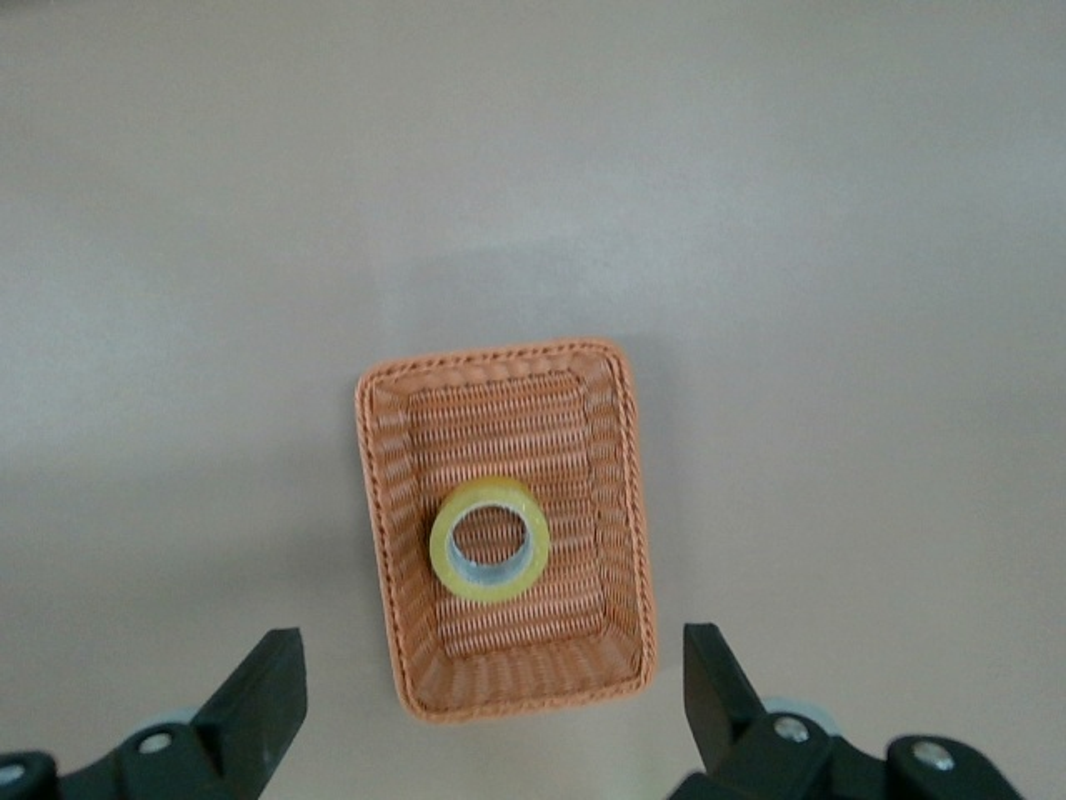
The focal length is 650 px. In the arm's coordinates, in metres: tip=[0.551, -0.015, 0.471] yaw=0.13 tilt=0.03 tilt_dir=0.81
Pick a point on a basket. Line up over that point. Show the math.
Basket: pixel (392, 550)
Going straight down, the gripper lands at: (510, 418)
Gap right in the image ≈ -0.109 m
Gap up in the image ≈ -0.114 m
Image right, in the arm's axes = (cos(yaw), sin(yaw)) = (cos(0.13), sin(0.13)) = (0.992, 0.130)
Image up, in the arm's axes = (-sin(yaw), cos(yaw)) = (-0.130, 0.992)
Move = gap right × image right + gap up × image up = -0.109 × (0.992, 0.130) + (-0.114) × (-0.130, 0.992) = (-0.093, -0.127) m
Target = tip + move = (0.551, -0.015) + (-0.093, -0.127) = (0.458, -0.142) m
Length of the move = √((-0.093)² + (-0.127)²) = 0.157 m
Already lined up (within 0.02 m)? 0.157 ≥ 0.02, so no
